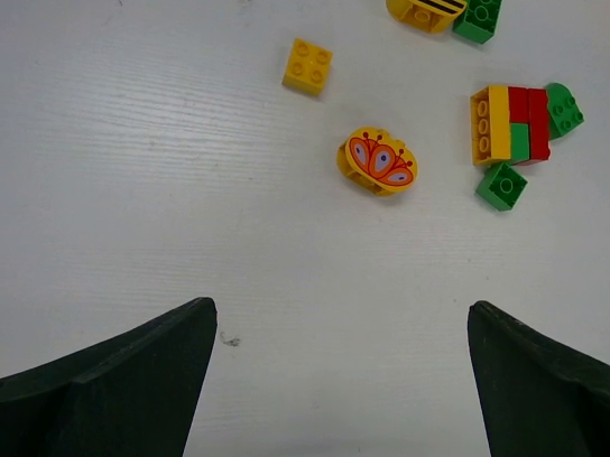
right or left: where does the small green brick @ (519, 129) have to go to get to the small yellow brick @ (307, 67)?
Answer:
left
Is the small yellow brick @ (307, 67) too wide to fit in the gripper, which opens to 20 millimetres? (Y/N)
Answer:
Y
